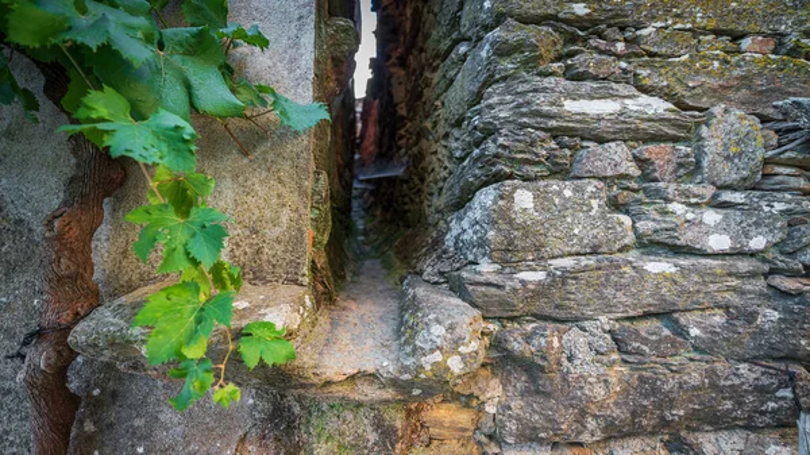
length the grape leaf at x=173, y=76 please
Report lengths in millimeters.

~186 mm

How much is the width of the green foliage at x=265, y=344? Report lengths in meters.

~0.073 m

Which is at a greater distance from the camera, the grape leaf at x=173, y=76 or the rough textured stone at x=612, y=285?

The rough textured stone

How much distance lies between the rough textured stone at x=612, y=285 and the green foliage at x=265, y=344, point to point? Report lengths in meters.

~0.537 m

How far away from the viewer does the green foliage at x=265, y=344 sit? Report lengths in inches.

~22.1 in

